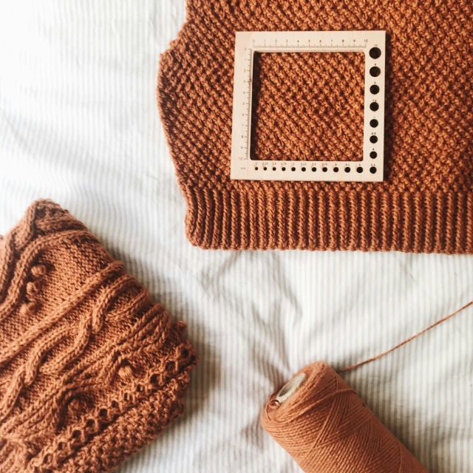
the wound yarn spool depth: 58 cm
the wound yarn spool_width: 8 cm
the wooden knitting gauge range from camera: 62 cm
